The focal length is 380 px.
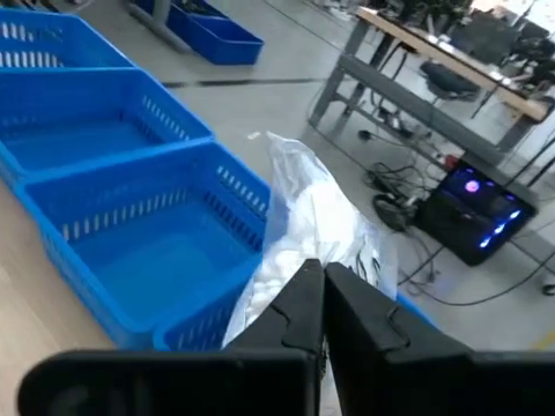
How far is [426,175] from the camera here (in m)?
2.60

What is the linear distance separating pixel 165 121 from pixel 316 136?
2.33 m

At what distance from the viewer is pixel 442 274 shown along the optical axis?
197.0cm

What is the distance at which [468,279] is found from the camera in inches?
80.12

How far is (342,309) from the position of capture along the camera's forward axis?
78mm

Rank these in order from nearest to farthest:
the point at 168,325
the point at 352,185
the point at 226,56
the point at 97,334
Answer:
the point at 168,325 → the point at 97,334 → the point at 352,185 → the point at 226,56

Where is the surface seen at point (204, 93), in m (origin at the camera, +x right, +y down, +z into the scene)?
(-0.470, -0.737, 2.408)

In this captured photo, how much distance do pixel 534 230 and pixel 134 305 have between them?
3010 mm

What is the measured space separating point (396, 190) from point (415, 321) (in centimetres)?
243.2

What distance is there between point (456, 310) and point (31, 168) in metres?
1.90

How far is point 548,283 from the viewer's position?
7.718ft

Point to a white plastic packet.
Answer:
(310,236)

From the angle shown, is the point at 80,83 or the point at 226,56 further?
the point at 226,56

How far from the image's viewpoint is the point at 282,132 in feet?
8.03

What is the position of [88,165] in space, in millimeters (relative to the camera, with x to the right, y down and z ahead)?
(-118, -26, 235)

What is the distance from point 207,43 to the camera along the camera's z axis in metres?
2.72

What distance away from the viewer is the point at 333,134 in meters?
2.76
